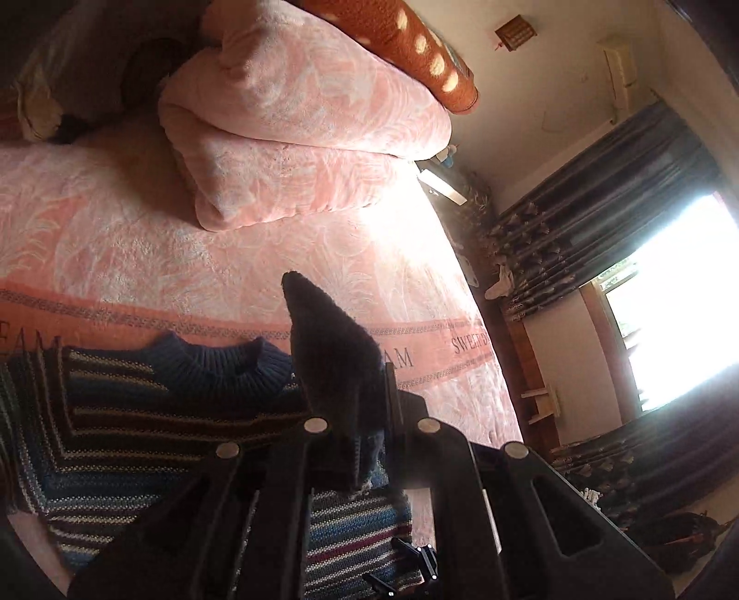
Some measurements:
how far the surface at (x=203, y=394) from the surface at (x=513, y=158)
around 279.8 cm
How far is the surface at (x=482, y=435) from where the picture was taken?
around 62.5 cm
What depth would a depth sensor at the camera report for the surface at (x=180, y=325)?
around 30.5 cm
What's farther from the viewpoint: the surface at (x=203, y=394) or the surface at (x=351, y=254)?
the surface at (x=351, y=254)
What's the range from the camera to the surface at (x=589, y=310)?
around 190.1 cm
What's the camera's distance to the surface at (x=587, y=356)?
around 186.6 cm
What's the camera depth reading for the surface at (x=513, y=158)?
around 213.3 cm
